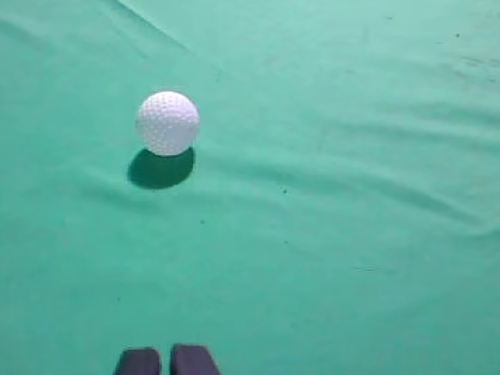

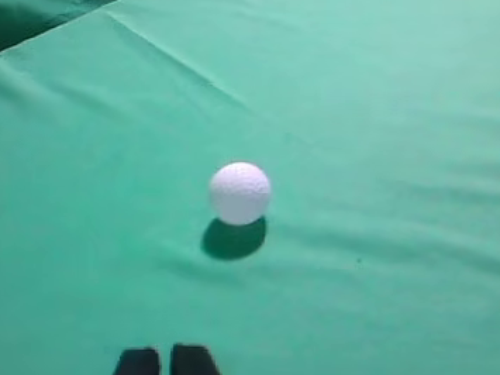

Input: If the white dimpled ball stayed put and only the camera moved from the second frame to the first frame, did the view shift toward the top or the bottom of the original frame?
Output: the bottom
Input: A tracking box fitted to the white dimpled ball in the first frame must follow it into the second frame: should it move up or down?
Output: down
